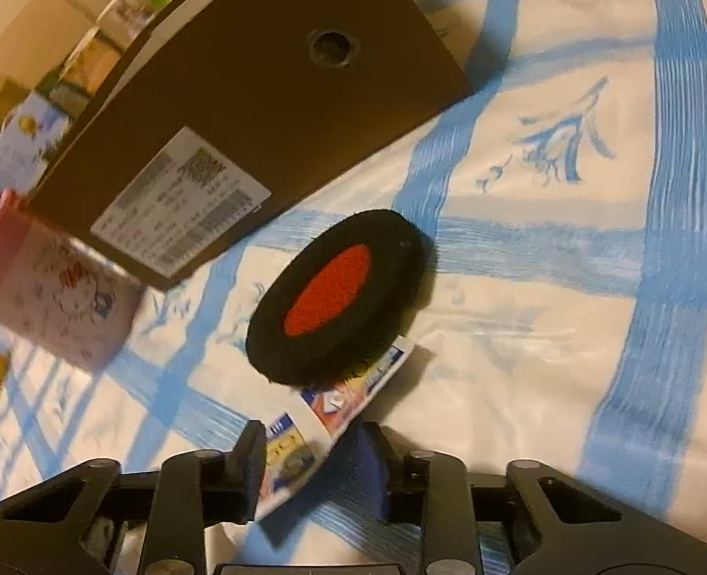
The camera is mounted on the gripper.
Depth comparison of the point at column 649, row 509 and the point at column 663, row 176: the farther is the point at column 663, row 176.
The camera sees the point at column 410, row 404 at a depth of 16 centimetres.
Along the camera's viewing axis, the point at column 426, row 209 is 21 centimetres out.
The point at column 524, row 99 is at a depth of 20 centimetres.
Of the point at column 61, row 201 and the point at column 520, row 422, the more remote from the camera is the point at column 61, row 201.
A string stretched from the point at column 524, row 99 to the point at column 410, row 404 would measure 15 centimetres.
